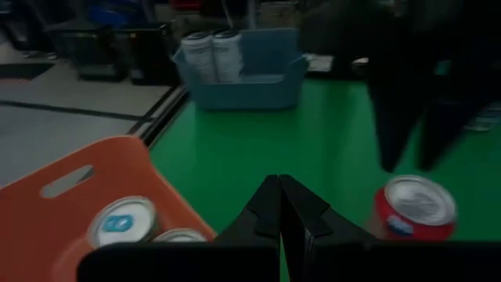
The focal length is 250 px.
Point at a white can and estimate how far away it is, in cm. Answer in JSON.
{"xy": [227, 38], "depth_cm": 47.3}
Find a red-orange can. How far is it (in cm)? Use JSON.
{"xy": [415, 215], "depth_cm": 21.3}
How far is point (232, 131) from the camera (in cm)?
51.0
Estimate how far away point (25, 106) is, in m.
2.377
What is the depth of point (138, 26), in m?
2.272
